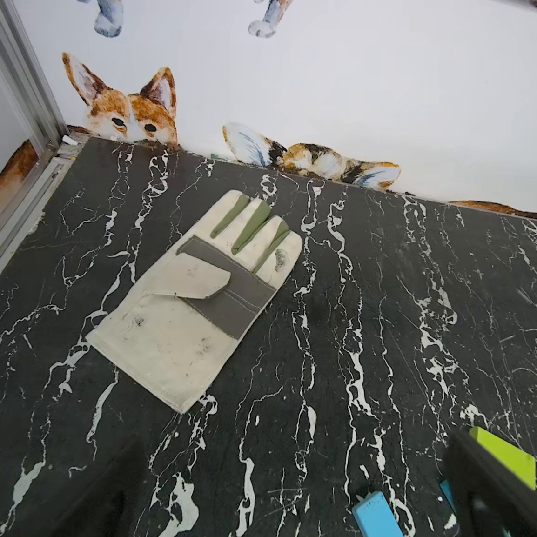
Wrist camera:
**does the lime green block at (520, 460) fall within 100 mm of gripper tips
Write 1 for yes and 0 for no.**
0

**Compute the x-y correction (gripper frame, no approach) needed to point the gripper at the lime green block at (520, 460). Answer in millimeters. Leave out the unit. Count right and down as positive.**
+223, +207

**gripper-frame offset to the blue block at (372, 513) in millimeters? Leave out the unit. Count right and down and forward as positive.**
+65, +200, +87

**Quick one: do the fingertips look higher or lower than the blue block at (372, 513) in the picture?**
higher

